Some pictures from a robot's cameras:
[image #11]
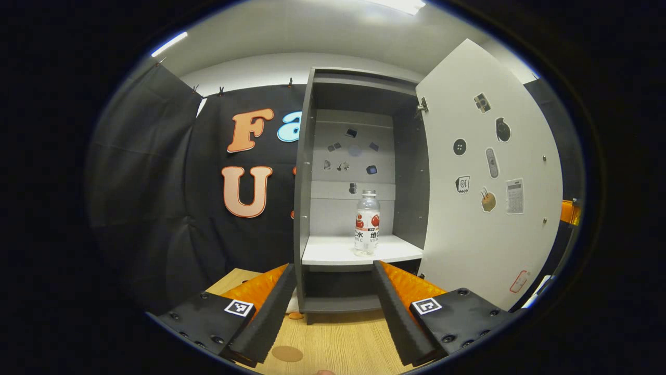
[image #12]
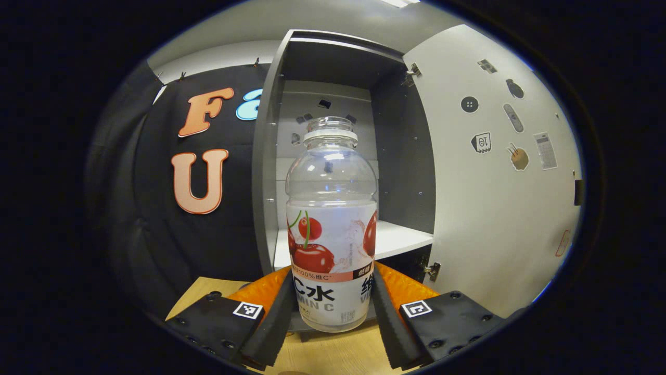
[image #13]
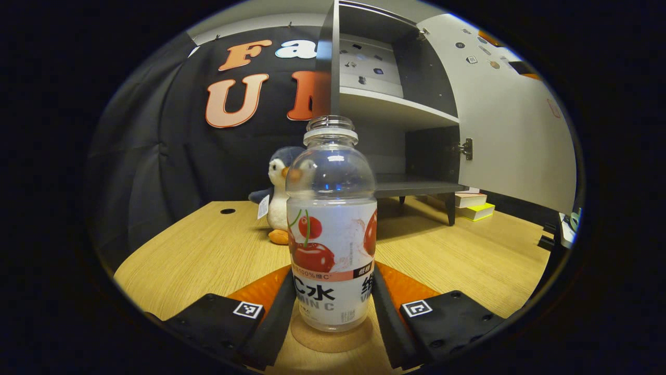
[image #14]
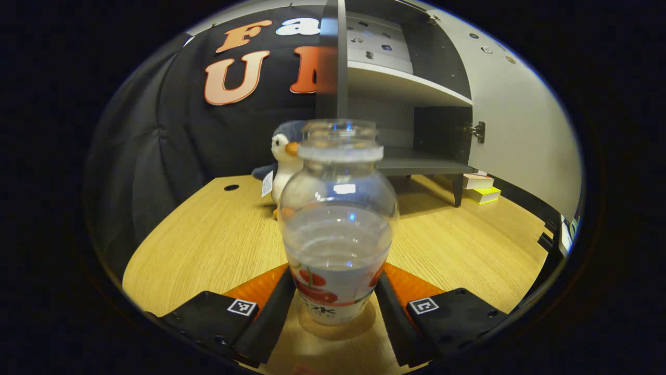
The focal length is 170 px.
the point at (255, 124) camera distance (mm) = 571
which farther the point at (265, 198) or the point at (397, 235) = point at (265, 198)
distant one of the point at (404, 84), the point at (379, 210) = point at (404, 84)
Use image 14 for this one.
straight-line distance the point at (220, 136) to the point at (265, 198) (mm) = 425
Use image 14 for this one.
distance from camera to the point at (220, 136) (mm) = 565
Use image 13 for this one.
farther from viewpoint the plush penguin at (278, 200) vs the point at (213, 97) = point at (213, 97)
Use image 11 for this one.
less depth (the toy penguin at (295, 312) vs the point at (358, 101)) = toy penguin at (295, 312)
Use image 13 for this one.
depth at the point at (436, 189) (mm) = 301
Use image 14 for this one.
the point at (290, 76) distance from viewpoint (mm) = 507
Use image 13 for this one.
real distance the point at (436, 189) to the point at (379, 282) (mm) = 283
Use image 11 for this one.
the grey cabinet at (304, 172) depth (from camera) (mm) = 412
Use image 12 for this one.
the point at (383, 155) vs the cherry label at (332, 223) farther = point at (383, 155)
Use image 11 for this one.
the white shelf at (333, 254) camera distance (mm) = 434
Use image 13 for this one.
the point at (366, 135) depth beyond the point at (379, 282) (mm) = 423
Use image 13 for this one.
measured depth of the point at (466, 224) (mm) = 364
